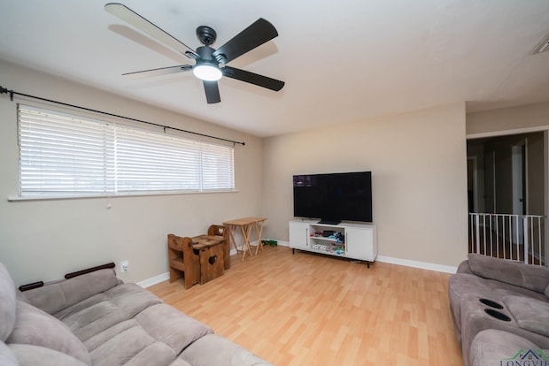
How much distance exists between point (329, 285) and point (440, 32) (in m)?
2.72

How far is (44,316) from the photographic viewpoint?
1.12 m

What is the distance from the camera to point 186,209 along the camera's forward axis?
331 cm

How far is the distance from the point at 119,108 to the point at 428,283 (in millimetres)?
4390

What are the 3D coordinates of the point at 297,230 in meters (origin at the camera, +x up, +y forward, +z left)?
(-0.86, 3.90, -0.41)

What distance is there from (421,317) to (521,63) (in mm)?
2563

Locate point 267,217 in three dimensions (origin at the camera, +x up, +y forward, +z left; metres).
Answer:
(-0.76, 4.76, 0.14)

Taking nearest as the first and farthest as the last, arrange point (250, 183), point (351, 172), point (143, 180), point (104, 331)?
1. point (104, 331)
2. point (143, 180)
3. point (351, 172)
4. point (250, 183)

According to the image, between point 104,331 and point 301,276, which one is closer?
point 104,331

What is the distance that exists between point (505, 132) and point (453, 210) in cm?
143

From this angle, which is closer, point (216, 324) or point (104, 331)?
point (104, 331)

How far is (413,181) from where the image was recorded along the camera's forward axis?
3.24 meters

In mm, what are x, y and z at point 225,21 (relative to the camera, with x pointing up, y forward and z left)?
(1104, 1480, 334)

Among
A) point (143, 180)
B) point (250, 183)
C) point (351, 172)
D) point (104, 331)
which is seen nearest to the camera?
point (104, 331)

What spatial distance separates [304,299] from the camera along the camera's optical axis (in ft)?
7.91

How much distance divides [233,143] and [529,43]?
3734mm

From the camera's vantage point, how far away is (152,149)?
2.95 meters

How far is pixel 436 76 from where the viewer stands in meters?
2.21

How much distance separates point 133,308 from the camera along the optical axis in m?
1.54

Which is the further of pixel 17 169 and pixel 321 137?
pixel 321 137

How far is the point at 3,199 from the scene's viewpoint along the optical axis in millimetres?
1913

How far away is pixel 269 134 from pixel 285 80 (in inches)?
90.0

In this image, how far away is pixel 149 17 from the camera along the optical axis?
146cm
